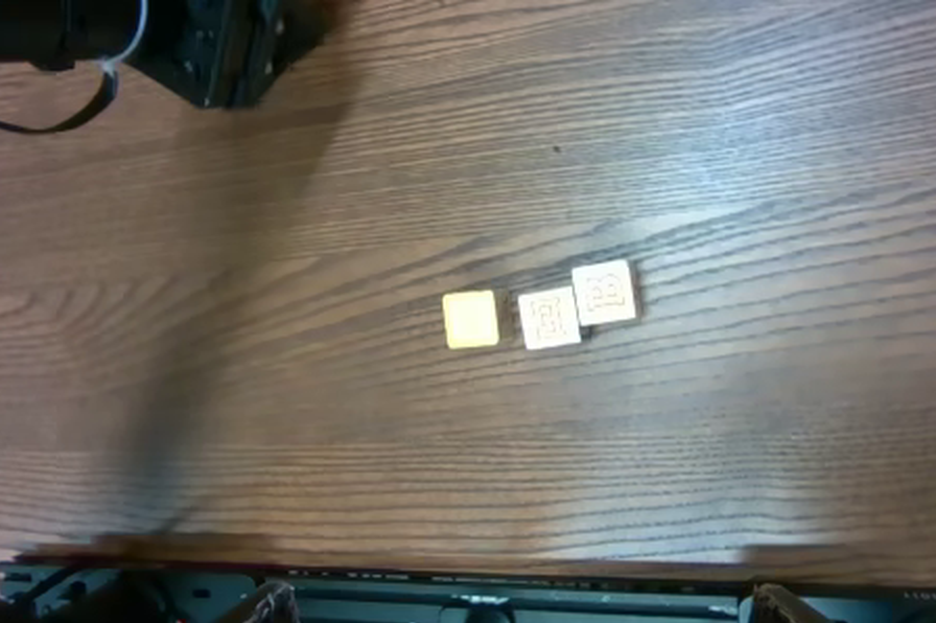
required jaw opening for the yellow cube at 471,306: 29 mm.
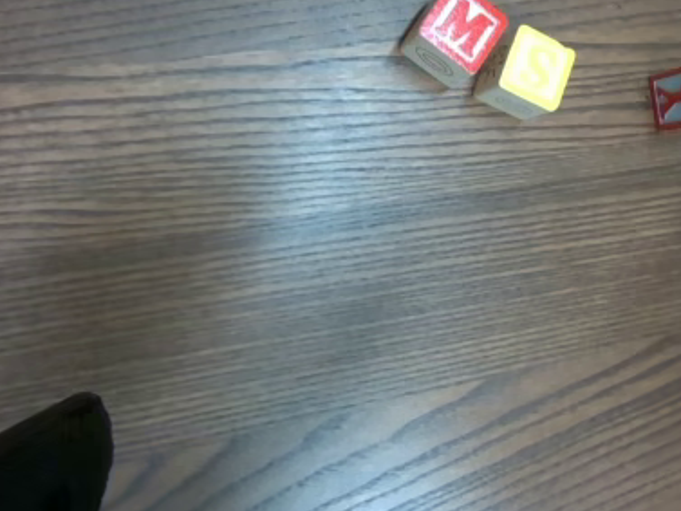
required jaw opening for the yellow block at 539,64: 28 mm.
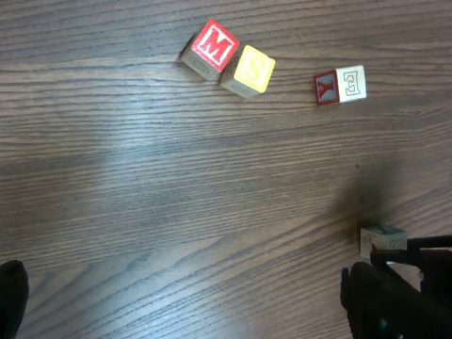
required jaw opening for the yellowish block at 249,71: 34 mm.
